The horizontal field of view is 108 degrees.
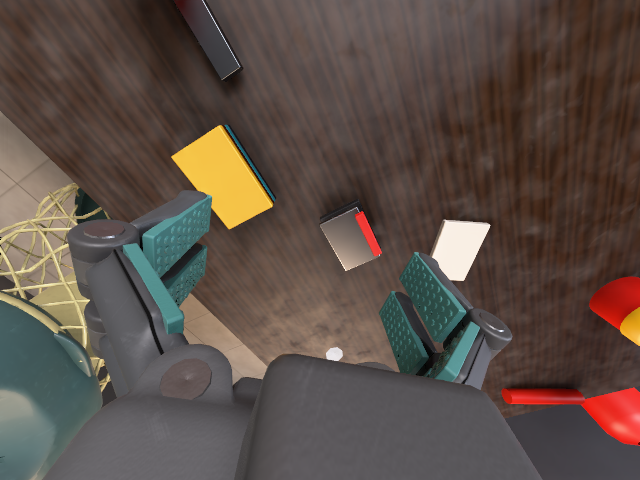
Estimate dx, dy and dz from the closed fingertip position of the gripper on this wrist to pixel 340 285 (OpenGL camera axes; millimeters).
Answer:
(48, -77, -323)

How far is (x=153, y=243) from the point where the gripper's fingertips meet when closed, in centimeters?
7.7

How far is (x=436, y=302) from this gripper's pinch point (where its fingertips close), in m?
0.069

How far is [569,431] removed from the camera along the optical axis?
4.476 ft

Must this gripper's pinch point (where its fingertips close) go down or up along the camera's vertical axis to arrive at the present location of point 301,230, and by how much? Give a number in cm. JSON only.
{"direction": "up", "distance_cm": 3.0}

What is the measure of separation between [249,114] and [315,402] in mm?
358

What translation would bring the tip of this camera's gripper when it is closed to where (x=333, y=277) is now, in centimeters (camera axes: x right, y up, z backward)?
(3.3, -6.0, -31.3)

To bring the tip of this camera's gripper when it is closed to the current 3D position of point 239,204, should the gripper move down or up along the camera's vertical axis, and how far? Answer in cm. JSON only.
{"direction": "up", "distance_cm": 6.4}

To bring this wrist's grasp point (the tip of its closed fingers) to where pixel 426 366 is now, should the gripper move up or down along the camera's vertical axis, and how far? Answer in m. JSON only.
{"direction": "down", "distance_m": 0.046}

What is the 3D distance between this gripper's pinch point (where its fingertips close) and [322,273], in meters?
0.313

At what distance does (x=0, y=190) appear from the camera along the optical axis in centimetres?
107.6

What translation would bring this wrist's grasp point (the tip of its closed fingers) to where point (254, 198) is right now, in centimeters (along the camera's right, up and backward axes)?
(-8.6, 7.2, -19.4)

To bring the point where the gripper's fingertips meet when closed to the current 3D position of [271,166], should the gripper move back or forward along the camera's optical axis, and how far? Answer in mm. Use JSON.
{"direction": "forward", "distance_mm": 211}

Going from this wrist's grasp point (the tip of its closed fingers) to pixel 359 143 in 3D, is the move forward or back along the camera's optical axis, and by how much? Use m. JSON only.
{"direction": "forward", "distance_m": 0.198}

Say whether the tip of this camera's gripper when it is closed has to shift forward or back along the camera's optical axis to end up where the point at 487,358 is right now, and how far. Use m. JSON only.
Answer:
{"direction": "back", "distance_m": 0.054}

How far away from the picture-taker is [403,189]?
0.367m

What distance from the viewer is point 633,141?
13.31 inches

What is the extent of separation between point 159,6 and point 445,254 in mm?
522

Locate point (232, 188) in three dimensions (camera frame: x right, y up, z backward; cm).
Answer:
(-12.2, 7.2, -32.1)

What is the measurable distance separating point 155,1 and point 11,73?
0.691 feet
